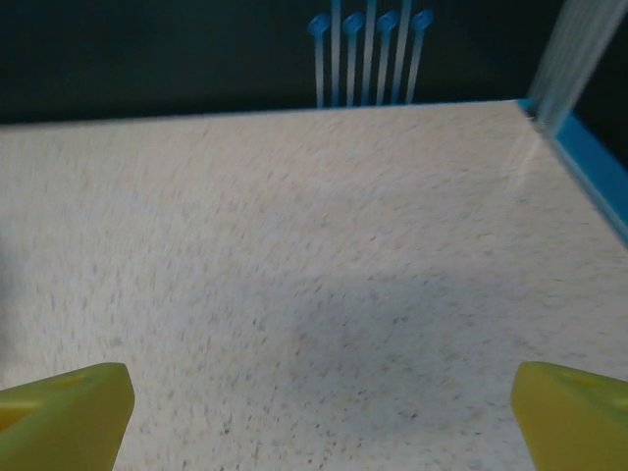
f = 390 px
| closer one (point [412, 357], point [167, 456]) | point [167, 456] |
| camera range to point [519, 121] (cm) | 42.9 |
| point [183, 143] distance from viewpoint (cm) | 41.8 |
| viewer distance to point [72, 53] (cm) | 41.0 |
